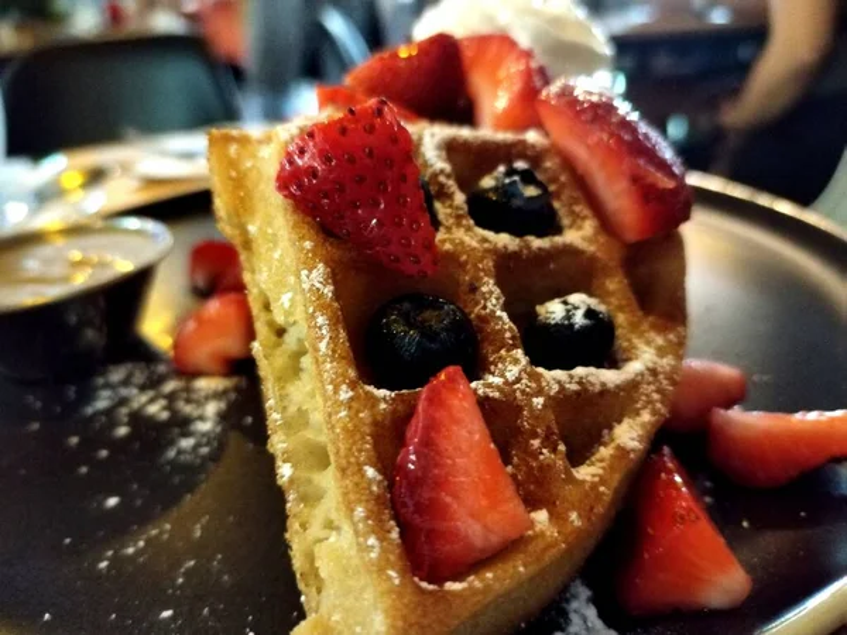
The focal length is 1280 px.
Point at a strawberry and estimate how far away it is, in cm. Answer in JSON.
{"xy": [452, 484], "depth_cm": 17.5}
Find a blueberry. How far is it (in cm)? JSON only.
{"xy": [418, 340], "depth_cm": 19.3}
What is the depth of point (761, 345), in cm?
25.7
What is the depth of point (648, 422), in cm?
20.4
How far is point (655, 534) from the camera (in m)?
0.193
